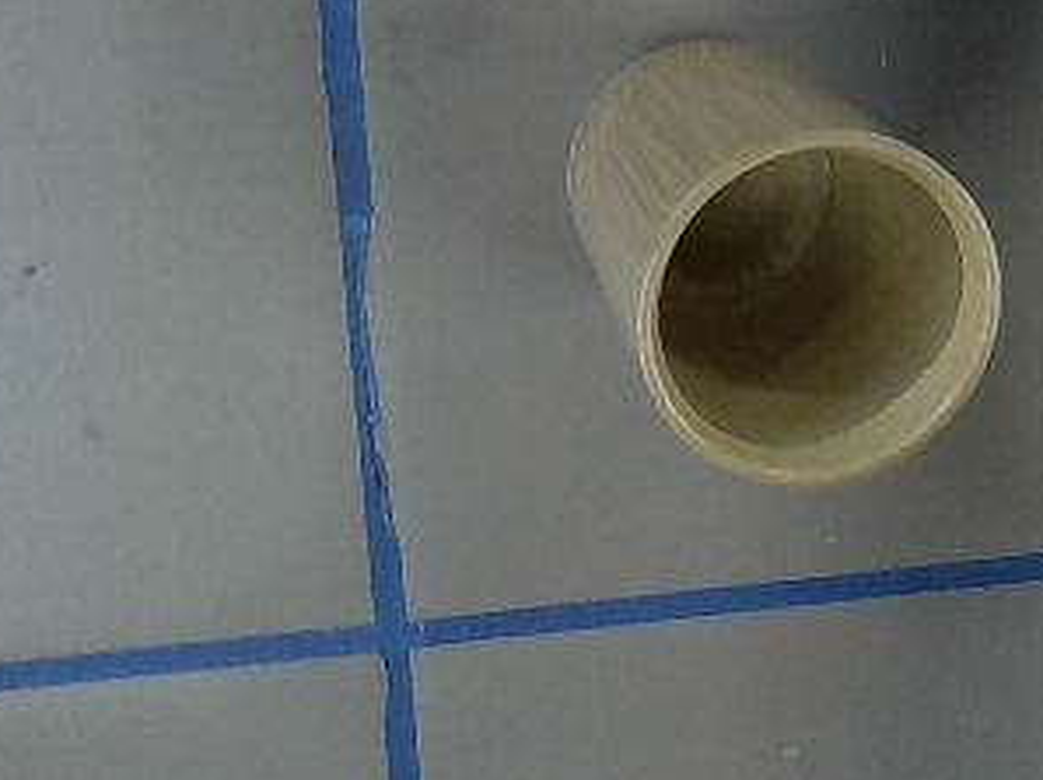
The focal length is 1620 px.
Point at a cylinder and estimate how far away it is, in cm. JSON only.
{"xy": [799, 278], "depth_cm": 46.6}
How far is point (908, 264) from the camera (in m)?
0.402
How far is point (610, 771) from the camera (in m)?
0.533
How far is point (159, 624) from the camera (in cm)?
49.9
